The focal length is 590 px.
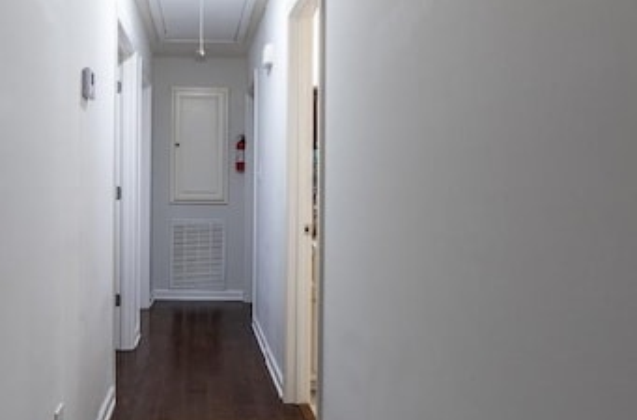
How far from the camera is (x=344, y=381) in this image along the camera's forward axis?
203 cm

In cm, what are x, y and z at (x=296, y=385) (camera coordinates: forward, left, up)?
(320, 14, -93)

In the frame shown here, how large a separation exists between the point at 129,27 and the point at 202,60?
1997 mm

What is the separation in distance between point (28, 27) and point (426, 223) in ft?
3.69

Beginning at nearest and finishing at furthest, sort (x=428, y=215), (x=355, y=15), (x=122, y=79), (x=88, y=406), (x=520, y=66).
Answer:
1. (x=520, y=66)
2. (x=428, y=215)
3. (x=355, y=15)
4. (x=88, y=406)
5. (x=122, y=79)

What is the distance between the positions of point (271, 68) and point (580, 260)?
316cm

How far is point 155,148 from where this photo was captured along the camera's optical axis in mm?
5366

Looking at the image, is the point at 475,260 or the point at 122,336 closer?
the point at 475,260

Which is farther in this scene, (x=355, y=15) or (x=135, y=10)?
(x=135, y=10)

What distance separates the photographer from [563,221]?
2.87 feet

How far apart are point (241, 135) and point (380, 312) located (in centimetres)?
407

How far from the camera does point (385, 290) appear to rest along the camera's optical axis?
161cm

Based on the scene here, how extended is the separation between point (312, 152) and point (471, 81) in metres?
2.09

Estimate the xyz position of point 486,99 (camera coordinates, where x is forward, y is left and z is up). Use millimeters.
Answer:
(1069, -280, 192)

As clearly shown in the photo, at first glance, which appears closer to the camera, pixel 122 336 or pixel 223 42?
pixel 122 336

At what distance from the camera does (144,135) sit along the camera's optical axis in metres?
4.96

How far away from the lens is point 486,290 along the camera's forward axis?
42.6 inches

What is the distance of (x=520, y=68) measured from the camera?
97 centimetres

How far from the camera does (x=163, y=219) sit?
215 inches

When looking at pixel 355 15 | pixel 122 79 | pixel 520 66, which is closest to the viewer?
pixel 520 66

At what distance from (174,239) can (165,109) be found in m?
1.26

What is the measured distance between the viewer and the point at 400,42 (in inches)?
58.1

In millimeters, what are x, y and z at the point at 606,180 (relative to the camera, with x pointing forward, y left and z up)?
(788, -339, 39)
